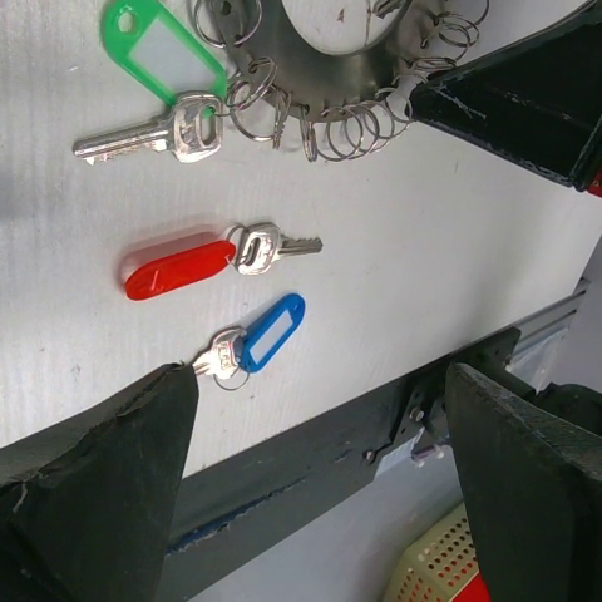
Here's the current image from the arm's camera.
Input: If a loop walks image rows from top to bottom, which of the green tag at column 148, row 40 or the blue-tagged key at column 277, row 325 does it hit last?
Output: the blue-tagged key
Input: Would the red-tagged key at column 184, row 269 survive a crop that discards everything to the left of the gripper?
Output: no
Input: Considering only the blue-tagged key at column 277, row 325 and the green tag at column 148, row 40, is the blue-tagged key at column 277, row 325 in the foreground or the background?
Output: the background
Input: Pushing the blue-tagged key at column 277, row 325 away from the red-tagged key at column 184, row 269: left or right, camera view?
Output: right
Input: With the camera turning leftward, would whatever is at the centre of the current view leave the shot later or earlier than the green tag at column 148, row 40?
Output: earlier
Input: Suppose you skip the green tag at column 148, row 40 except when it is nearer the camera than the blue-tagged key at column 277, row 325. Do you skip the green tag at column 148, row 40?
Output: no
